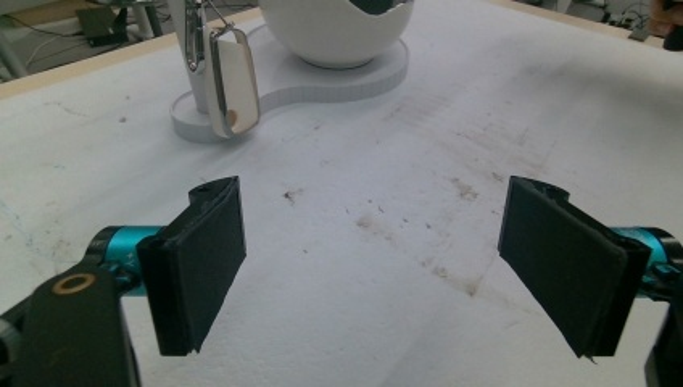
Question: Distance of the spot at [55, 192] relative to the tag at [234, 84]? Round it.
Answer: 13 centimeters

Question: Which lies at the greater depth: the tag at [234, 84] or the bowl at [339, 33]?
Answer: the bowl

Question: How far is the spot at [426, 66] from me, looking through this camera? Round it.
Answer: 36 centimeters

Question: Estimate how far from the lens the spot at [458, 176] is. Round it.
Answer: 24 centimeters

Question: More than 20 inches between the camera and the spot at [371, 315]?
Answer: no

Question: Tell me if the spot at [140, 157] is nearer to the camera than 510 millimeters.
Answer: yes

